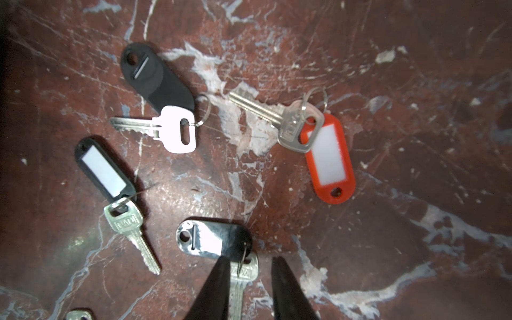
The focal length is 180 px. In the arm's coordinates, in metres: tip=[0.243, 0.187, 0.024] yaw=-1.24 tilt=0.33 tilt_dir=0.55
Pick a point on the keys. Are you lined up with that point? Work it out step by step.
Keys: pixel (177, 130)
Where the gripper would land: (253, 243)
Offset right in the picture ≈ -0.044 m
Offset up in the picture ≈ 0.066 m
Picture right, in the arm's axes = (cos(yaw), sin(yaw)) = (cos(-1.24), sin(-1.24)) = (0.325, -0.946)
Picture up, in the arm's axes = (-sin(yaw), cos(yaw)) = (0.946, 0.325)
Move = offset right × picture right + offset up × picture up = -0.044 × (0.325, -0.946) + 0.066 × (0.946, 0.325) = (0.048, 0.063) m
Target = tip + move = (0.243, 0.187) + (0.048, 0.063) = (0.291, 0.250) m
Distance to move = √(0.048² + 0.063²) = 0.079 m
Lined up (within 0.02 m)? 0.079 ≥ 0.02, so no
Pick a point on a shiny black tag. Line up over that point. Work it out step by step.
Shiny black tag: pixel (213, 241)
Where the gripper would land: (253, 243)
Offset right in the picture ≈ -0.025 m
Offset up in the picture ≈ 0.001 m
Picture right, in the arm's axes = (cos(yaw), sin(yaw)) = (cos(-1.24), sin(-1.24)) = (0.325, -0.946)
Picture up, in the arm's axes = (-sin(yaw), cos(yaw)) = (0.946, 0.325)
Move = offset right × picture right + offset up × picture up = -0.025 × (0.325, -0.946) + 0.001 × (0.946, 0.325) = (-0.007, 0.024) m
Target = tip + move = (0.243, 0.187) + (-0.007, 0.024) = (0.236, 0.211) m
Distance to move = √((-0.007)² + 0.024²) = 0.025 m
Lined up to begin with (within 0.02 m)? 0.025 ≥ 0.02, so no
